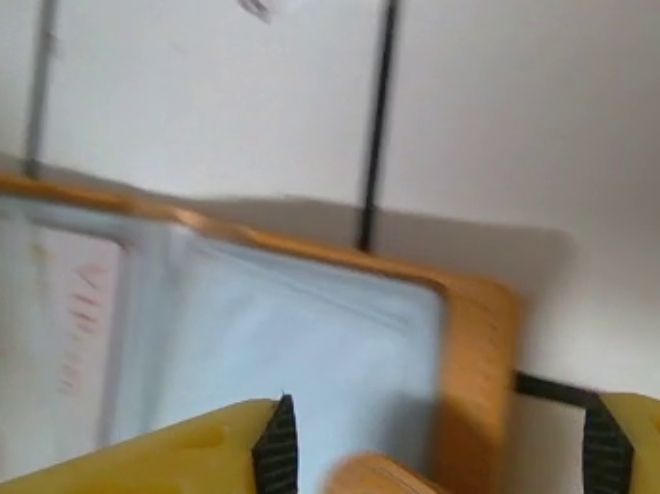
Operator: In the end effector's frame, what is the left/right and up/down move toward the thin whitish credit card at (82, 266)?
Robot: 8.5 centimeters to the left and 3.2 centimeters down
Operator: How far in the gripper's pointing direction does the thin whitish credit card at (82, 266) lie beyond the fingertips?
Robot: 8.3 centimeters
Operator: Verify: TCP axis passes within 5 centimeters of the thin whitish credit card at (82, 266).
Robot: no
